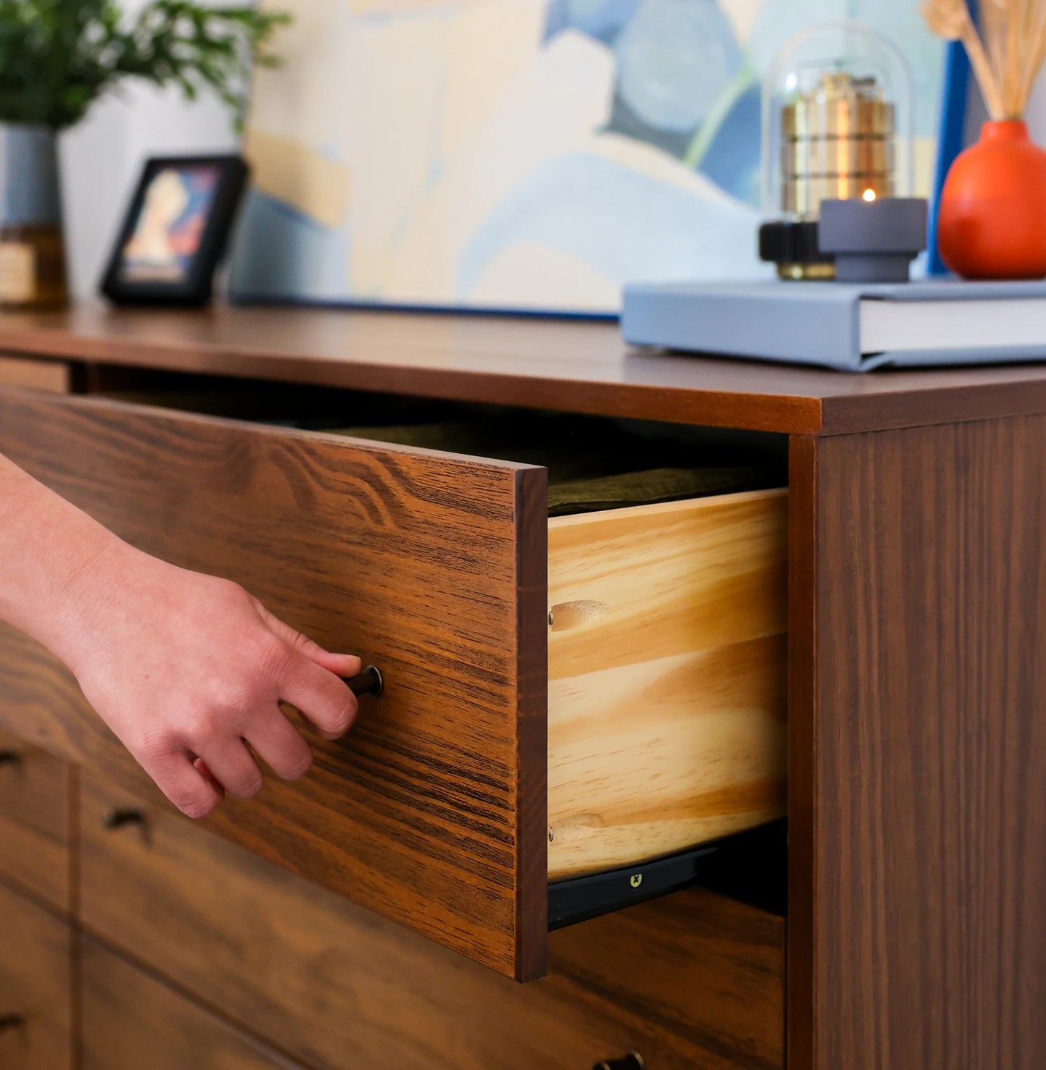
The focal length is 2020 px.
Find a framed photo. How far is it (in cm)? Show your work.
Location: (176, 230)
Edge pixels: (132, 303), (221, 156)
Span in pixels = sqrt((221 - 132)^2 + (303 - 156)^2) = 172 px
Actual span ≈ 18.7 cm
Depth = focal length * actual span / span in pixels = 2020 * 18.7 / 172 = 219.6 cm
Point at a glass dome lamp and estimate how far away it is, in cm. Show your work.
Location: (839, 154)
Edge pixels: (839, 24), (839, 276)
Span in pixels = 276 - 24 = 252 px
Actual span ≈ 18.8 cm
Depth = focal length * actual span / span in pixels = 2020 * 18.8 / 252 = 150.7 cm
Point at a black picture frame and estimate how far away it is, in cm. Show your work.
Location: (204, 250)
Edge pixels: (134, 304), (231, 154)
Span in pixels = sqrt((231 - 134)^2 + (304 - 154)^2) = 179 px
Actual span ≈ 19.3 cm
Depth = focal length * actual span / span in pixels = 2020 * 19.3 / 179 = 217.8 cm
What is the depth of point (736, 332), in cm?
135.6
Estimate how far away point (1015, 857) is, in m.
1.333
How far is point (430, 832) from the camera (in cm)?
120.2
